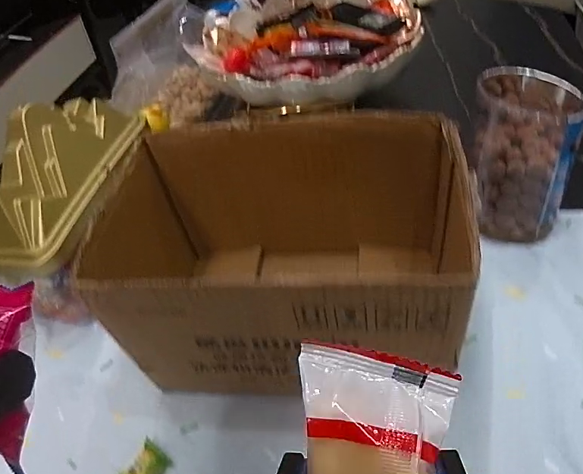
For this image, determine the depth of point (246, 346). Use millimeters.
283
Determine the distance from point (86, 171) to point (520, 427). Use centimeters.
44
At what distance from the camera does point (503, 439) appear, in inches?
11
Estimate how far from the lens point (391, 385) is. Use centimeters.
11
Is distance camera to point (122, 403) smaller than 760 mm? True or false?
true
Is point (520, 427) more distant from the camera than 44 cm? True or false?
false
